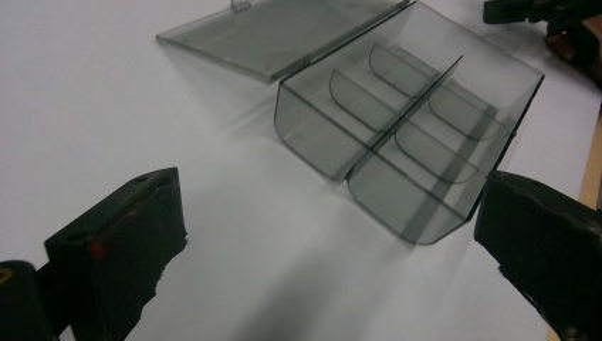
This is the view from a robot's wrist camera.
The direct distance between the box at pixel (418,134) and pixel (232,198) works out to 5.9 inches.
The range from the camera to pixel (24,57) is 8.2 inches.
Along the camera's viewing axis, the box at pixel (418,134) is 9.3 inches out.
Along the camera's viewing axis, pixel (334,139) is 6.8 inches out.
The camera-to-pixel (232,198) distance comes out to 7.0 inches.
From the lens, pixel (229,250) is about 6.4 inches away.
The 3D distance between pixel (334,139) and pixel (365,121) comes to 2.8 inches.
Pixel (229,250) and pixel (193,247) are 0.7 inches apart.
